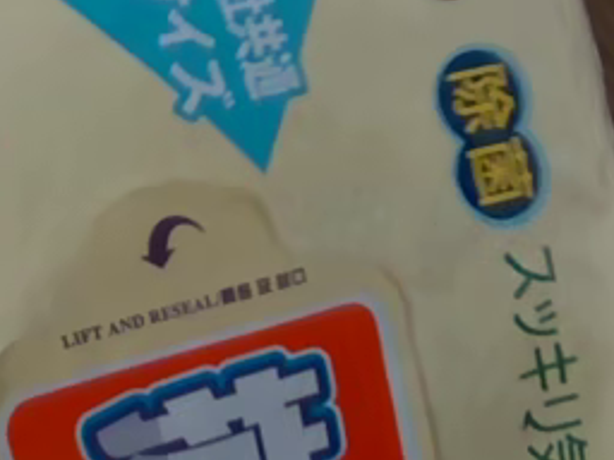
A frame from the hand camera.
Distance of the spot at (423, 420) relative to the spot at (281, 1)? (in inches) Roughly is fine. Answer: 2 inches.
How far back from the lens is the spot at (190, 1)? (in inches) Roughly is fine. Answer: 3 inches.
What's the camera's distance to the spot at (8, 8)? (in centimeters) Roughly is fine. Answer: 8 centimeters.
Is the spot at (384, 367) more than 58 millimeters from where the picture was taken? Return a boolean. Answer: True
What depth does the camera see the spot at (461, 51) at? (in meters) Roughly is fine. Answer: 0.10 meters.
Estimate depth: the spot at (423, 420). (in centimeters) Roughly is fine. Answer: 9 centimeters.
